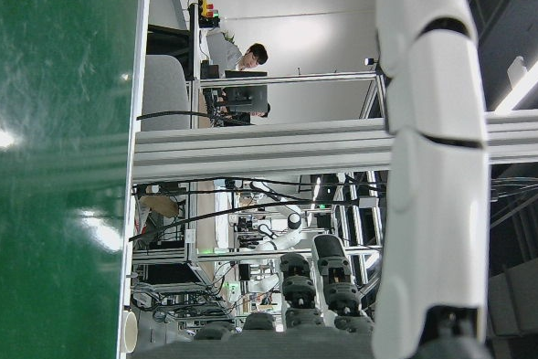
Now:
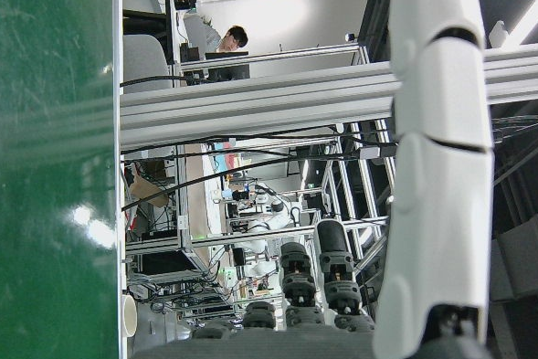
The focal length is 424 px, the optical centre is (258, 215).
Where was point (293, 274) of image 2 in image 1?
moved
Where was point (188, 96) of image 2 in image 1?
[200, 138]
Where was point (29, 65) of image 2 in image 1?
[56, 140]
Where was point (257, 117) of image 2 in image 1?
[262, 162]
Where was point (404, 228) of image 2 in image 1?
on the gripper
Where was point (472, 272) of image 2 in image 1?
on the gripper
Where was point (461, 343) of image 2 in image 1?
on the gripper
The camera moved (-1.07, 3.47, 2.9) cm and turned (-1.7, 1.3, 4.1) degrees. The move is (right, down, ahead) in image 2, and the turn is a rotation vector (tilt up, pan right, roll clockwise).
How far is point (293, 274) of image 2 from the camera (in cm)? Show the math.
In image 1: it moved, so can't triangulate
Depth by eye ≈ 23.0 cm
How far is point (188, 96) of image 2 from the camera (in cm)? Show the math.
In image 1: (200, 138)
Lens distortion: small
With the camera's turn undone = (200, 138) rotated by (1.7, -1.3, -4.1) degrees = (184, 129)
Parallax in y = 129 - 96 = 33 px
Pixels from centre = 129 - 215 = -86 px
Depth = (focal length · move down - pixels from centre · move ahead) / parallax = (424 · 3.47 - (-86) · 2.9) / 33 = (1471.28 - (-249.4)) / 33 = 1720.68 / 33 = 52.1 cm
